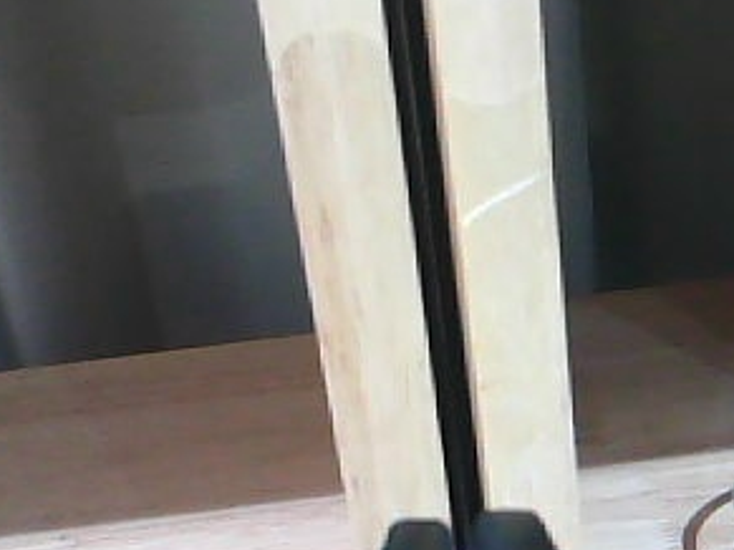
Let me know the depth of pixel [326, 518]. 16.4 in
does pixel [455, 364] sit further than 20 in away from the lens
(Y/N) N
Of pixel [256, 160] and pixel [354, 87], which sits deeper in the scene? pixel [256, 160]
How far is pixel [326, 518] to pixel [354, 87]? 10.4 in
Estimate depth: pixel [329, 291]. 7.4 in
Tell me how far it is between pixel [256, 160] and pixel [329, 291]. 16.4 in
